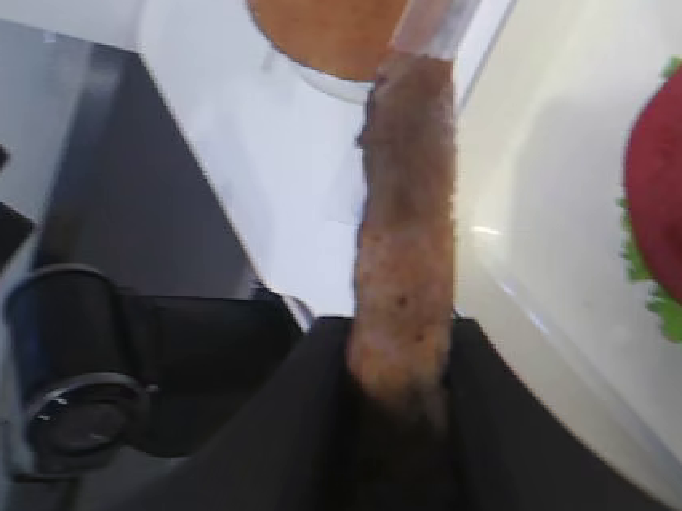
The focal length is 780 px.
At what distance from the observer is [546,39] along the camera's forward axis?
30.1 cm

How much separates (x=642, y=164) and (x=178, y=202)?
48.5 cm

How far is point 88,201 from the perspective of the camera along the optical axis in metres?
0.889

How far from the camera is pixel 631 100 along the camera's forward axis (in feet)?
0.890

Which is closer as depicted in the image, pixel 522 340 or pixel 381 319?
pixel 381 319

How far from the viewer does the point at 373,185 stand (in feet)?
0.364

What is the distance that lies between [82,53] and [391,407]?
869 millimetres

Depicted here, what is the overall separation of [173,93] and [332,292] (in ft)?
1.060

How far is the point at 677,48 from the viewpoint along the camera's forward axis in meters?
0.257

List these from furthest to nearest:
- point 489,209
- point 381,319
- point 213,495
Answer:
point 489,209, point 381,319, point 213,495

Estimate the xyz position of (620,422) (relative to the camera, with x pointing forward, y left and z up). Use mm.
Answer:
(265, -95, -57)

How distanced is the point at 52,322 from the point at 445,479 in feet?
1.221

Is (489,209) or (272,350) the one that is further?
(272,350)

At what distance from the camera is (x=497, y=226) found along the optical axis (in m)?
0.326

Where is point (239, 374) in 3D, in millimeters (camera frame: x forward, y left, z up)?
(480, 60, -70)

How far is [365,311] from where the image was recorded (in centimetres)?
10.7

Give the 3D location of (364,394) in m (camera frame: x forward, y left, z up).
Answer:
(0.105, -0.003, -0.018)

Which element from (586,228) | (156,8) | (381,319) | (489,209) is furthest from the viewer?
(156,8)

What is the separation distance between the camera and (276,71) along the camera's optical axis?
51.9cm

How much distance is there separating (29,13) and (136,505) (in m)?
0.773

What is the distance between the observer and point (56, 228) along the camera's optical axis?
3.097 feet

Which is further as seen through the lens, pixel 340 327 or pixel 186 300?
pixel 186 300

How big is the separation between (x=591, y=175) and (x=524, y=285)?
0.175ft
